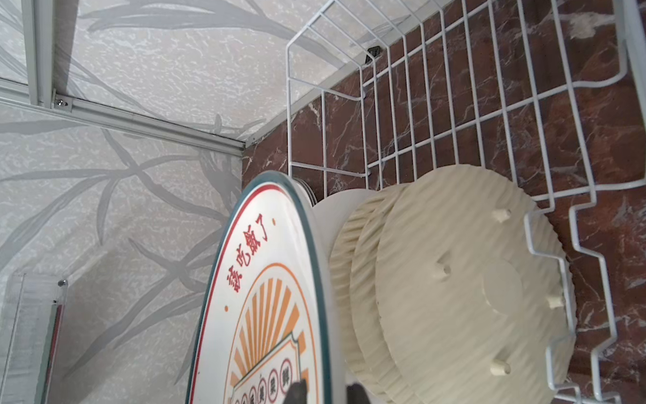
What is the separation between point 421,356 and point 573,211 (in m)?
0.178

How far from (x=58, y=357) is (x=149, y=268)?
0.671 ft

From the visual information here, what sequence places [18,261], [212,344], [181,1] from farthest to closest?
1. [18,261]
2. [181,1]
3. [212,344]

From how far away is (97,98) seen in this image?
0.658 meters

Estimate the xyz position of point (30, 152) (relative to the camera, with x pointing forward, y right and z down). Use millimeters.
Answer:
(618, -549, -87)

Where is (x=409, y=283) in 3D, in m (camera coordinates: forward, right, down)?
(0.216, 0.057, 0.050)

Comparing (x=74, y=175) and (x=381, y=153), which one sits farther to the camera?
(x=74, y=175)

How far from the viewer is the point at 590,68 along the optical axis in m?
0.281

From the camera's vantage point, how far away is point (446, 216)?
237 millimetres

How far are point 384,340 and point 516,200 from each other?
0.149 m

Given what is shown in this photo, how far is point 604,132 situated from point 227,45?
0.494m

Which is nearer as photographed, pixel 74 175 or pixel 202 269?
pixel 74 175

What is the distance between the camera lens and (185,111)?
2.345ft

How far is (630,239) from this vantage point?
248 mm

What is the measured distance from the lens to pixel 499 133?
33.1 centimetres

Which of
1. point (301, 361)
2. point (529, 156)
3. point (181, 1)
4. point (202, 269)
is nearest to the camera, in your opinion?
point (301, 361)

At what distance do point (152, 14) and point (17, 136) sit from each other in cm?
38.1

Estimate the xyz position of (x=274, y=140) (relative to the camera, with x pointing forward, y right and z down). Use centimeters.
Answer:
(69.2, -10.2, -11.9)

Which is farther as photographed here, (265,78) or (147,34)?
(265,78)

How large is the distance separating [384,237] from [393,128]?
249 mm

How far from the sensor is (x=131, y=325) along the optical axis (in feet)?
2.207

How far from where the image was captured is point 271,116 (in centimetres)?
74.1

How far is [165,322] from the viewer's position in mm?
712
